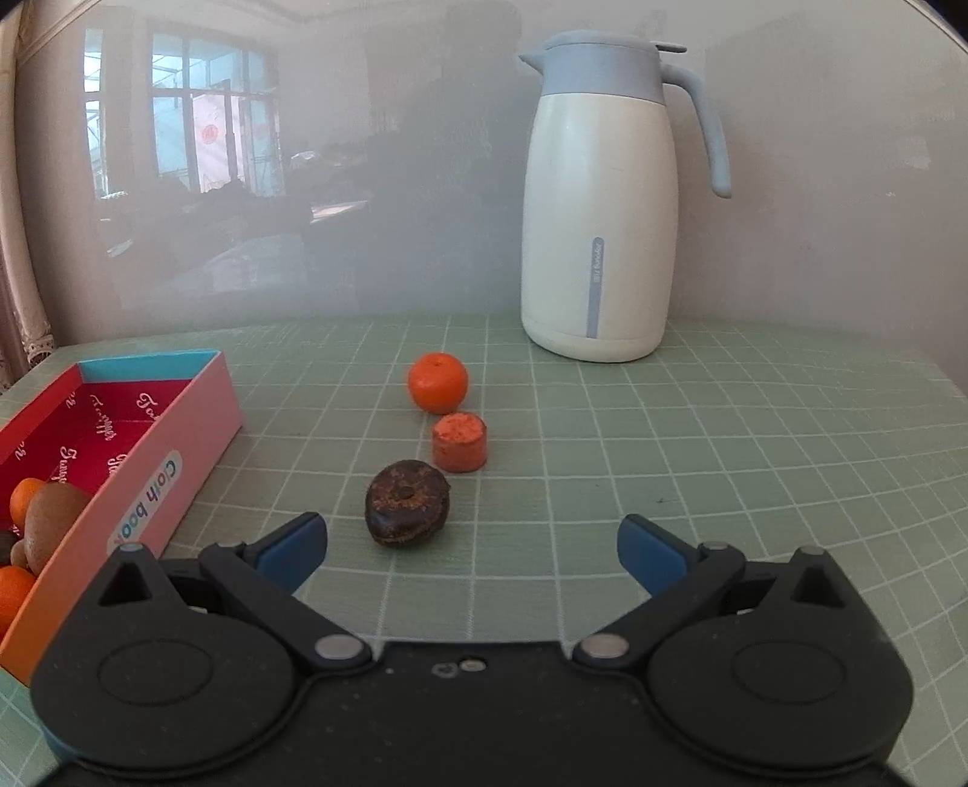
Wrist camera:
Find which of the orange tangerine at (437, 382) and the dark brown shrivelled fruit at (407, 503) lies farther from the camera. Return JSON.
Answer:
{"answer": "orange tangerine"}
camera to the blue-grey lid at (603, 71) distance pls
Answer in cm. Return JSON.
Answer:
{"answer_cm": 24.4}
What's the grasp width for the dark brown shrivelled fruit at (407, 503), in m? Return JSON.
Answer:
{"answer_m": 0.039}
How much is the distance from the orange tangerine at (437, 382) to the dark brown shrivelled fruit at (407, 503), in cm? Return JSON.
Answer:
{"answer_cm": 10.0}
